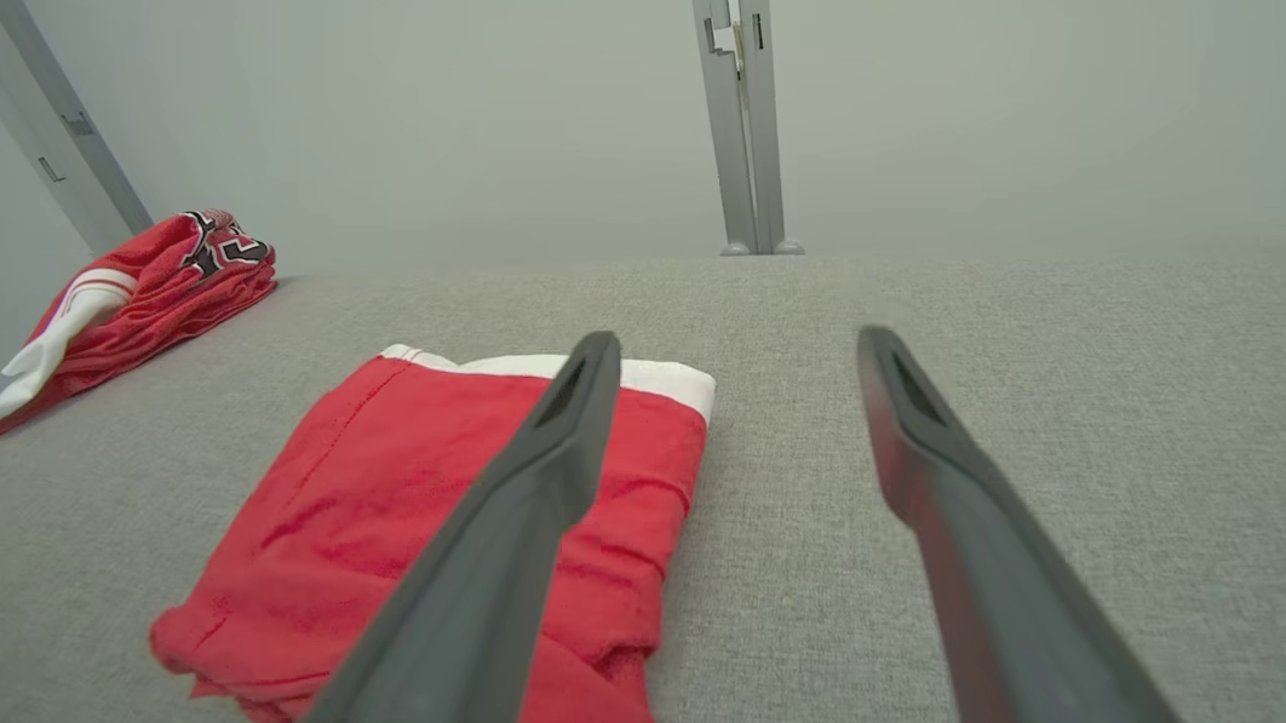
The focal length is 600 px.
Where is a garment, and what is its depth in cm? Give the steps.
Pixel: (191, 269)
Opposite edges: (88, 267), (138, 365)
Size in the image = √((138 − 88)² + (365 − 267)²) = 110 px
Physical size ≈ 7.9 cm
Distance = focal length × physical size ÷ size in the image = 600 × 7.9 ÷ 110 = 43.1 cm
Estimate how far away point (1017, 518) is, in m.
0.069
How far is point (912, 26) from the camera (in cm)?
60.2
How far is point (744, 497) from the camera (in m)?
0.243
